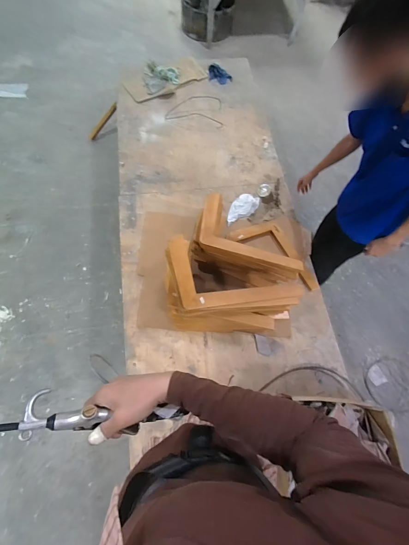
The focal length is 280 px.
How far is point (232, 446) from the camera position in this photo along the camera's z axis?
15.74 inches

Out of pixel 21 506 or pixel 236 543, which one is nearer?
pixel 236 543

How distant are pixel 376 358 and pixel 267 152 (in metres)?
1.431

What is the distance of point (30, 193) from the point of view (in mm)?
2055

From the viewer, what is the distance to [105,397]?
1.168 feet

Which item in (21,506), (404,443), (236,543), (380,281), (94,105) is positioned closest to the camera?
(236,543)

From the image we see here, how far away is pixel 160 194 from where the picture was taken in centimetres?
154.8

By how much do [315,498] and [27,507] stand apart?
1835 millimetres

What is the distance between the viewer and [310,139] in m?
2.043

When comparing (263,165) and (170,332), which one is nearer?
(170,332)

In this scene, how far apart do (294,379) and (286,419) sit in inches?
38.11

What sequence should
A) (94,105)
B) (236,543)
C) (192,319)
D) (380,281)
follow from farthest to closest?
(94,105)
(380,281)
(192,319)
(236,543)

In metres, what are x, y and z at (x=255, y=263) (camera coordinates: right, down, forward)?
(0.223, -0.040, 1.219)

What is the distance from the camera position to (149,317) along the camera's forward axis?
1307 millimetres

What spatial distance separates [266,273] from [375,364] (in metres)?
1.033

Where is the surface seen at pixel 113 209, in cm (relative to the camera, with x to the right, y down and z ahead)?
(-64.7, -45.0, 195.8)

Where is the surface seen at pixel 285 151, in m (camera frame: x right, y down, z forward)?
(0.674, -0.999, 2.282)

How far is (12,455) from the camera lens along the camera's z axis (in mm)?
1463

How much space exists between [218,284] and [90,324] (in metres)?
0.903

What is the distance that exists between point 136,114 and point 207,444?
188.9cm

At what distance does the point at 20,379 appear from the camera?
5.158 feet

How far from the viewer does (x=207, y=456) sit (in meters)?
0.360

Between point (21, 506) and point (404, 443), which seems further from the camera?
point (404, 443)
